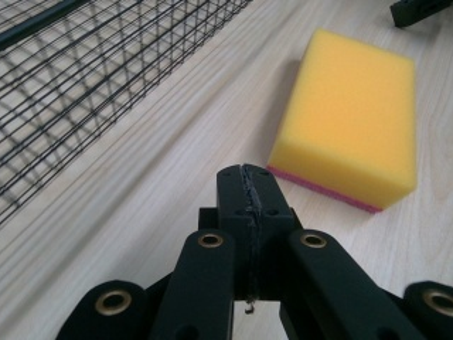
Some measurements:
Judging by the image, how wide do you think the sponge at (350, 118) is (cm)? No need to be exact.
7 cm
